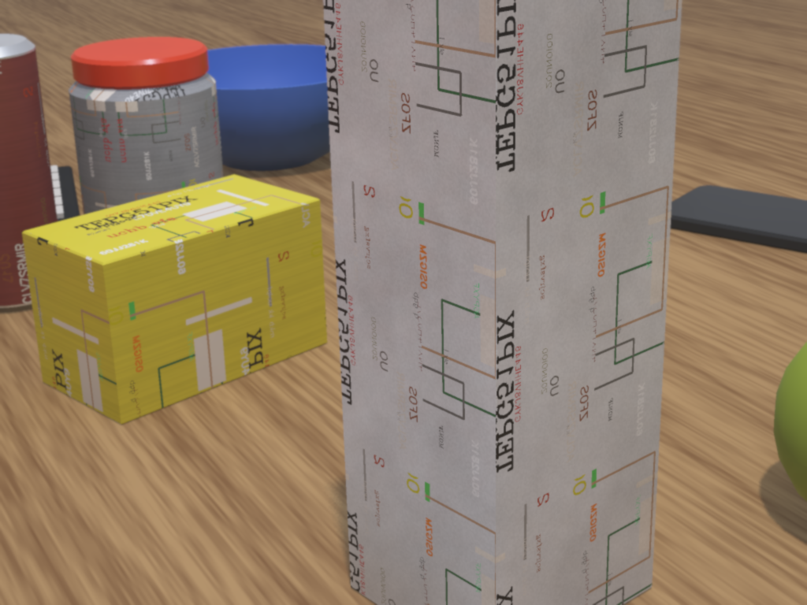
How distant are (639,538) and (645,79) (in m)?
0.15

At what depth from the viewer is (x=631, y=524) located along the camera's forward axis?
16.20 inches

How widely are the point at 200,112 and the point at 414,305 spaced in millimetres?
365

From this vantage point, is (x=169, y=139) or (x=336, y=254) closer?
(x=336, y=254)

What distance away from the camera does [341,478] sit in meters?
0.50

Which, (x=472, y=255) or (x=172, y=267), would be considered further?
(x=172, y=267)

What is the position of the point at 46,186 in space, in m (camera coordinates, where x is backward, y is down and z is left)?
(-0.667, -0.059, 0.181)

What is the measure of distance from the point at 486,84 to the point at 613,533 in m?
0.16

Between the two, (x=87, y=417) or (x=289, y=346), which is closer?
(x=87, y=417)

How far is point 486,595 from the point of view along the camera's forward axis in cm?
37.8

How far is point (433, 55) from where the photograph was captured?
1.100ft

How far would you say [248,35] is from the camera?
1408 mm

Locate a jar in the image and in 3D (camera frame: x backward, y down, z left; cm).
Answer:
(143,119), at (-68.3, -9.5, 13.5)

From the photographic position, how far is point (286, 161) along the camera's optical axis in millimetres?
894

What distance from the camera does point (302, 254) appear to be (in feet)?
1.97

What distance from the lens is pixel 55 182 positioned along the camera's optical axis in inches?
32.86

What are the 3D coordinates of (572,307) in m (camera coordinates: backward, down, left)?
(-0.364, 0.001, -0.047)

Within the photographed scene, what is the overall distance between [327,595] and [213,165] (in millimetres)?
344
